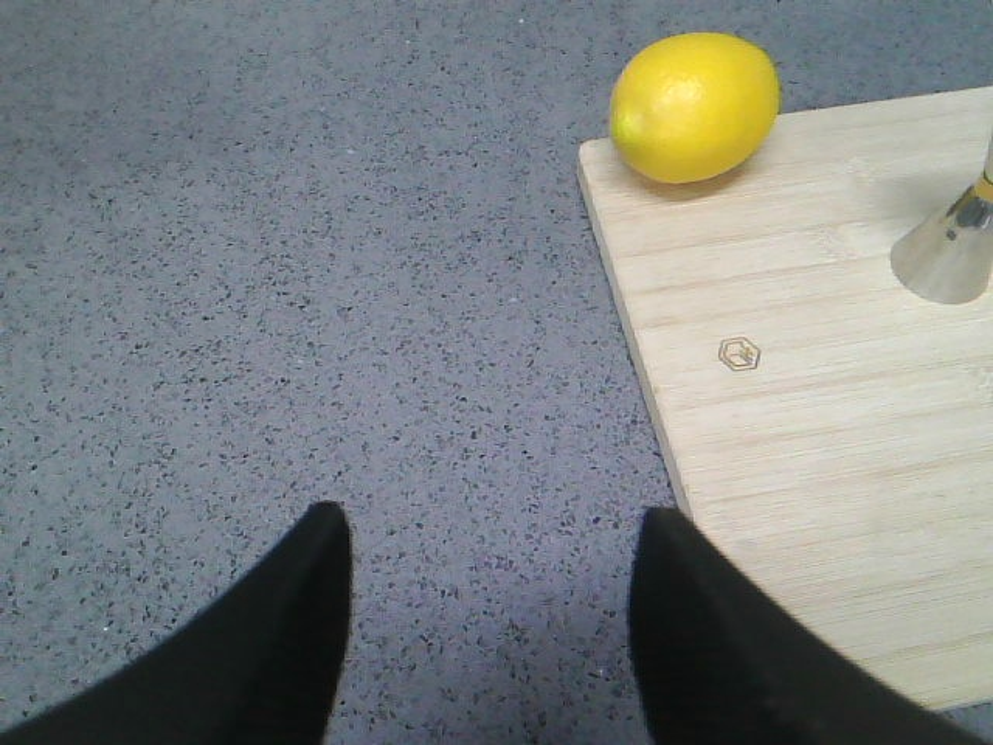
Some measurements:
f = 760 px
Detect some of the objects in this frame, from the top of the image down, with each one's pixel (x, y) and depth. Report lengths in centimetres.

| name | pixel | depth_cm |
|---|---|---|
| yellow lemon | [689, 107] | 32.7 |
| wooden board | [827, 424] | 30.5 |

